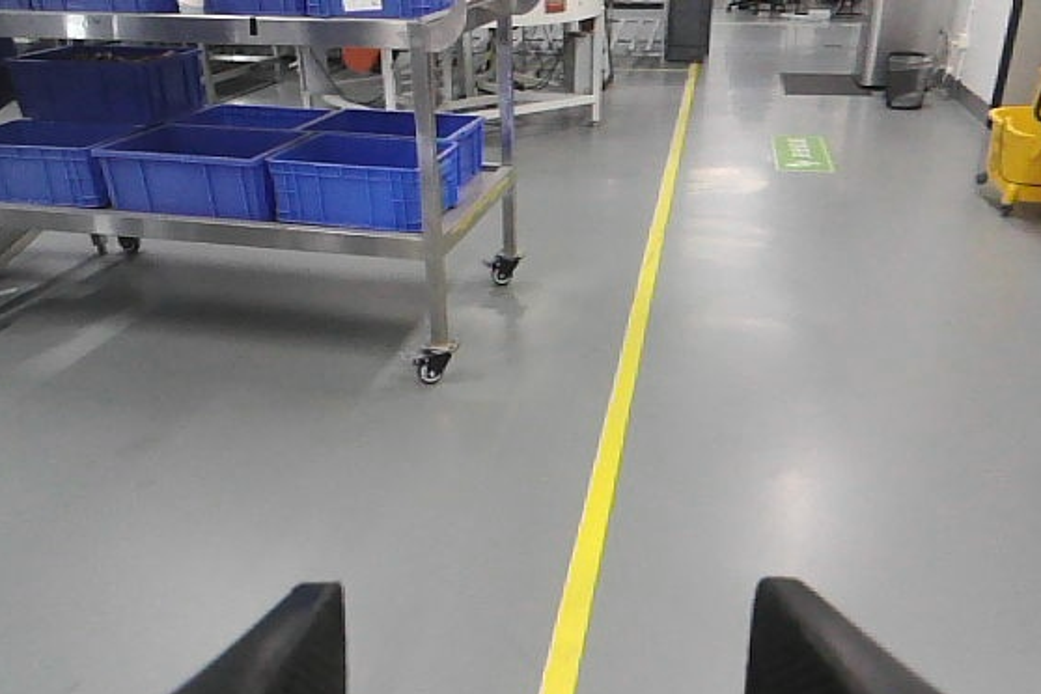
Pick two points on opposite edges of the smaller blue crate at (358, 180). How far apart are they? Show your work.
Physical size ≈ 38.7 cm
Edge pixels: (272, 174), (421, 186)
Size in pixels = √((421 − 272)² + (186 − 174)²) = 149 px
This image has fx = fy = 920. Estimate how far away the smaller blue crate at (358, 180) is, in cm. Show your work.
Distance from the camera = focal length × physical size ÷ size in pixels = 920 × 38.7 ÷ 149 = 239.0 cm
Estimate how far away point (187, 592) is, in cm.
170.7
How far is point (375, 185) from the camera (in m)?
2.278
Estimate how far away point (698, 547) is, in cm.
183.7
